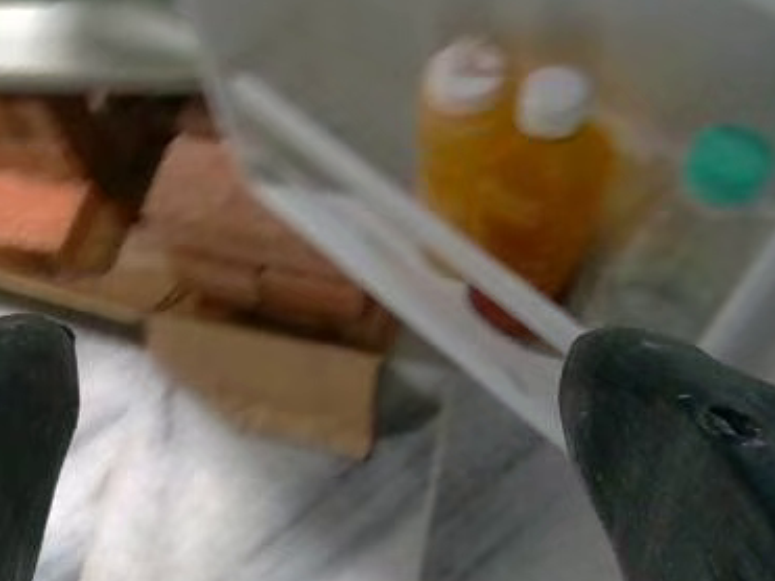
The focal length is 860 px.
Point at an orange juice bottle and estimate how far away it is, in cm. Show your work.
Pixel: (462, 118)
Edge pixels: (458, 228), (468, 38)
Size in the image = √((468 − 458)² + (228 − 38)²) = 190 px
True size ≈ 9.9 cm
Distance from the camera = focal length × true size ÷ size in the image = 860 × 9.9 ÷ 190 = 44.8 cm
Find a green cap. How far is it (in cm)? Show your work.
Pixel: (732, 159)
Edge pixels: (730, 126), (730, 205)
Size in the image = 205 − 126 = 79 px
True size ≈ 3.1 cm
Distance from the camera = focal length × true size ÷ size in the image = 860 × 3.1 ÷ 79 = 33.7 cm
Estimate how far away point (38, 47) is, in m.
0.812
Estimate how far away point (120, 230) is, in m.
0.960
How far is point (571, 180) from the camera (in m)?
0.412
